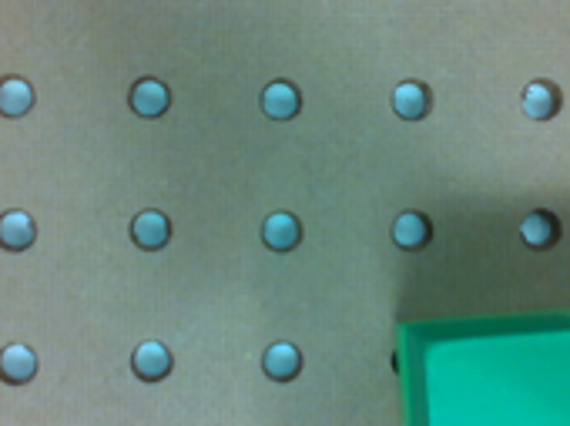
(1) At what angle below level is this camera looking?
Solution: 87 degrees
